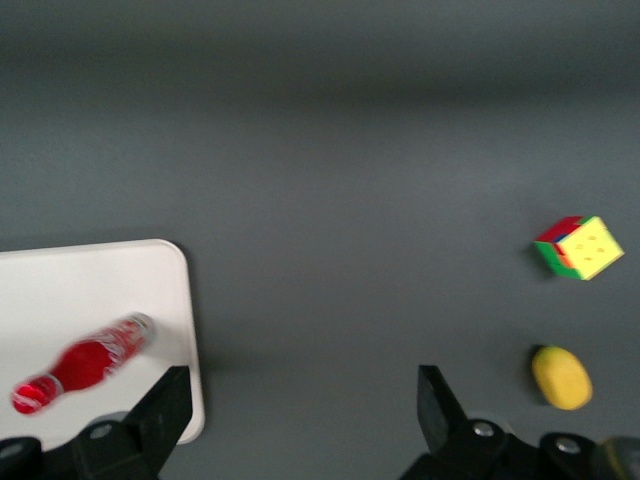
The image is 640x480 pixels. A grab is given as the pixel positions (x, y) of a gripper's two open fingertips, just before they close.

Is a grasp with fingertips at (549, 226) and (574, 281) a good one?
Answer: Yes

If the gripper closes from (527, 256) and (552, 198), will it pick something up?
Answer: No

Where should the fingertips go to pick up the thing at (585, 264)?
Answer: [[570, 281], [579, 212]]

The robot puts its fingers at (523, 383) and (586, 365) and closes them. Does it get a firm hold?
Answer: Yes

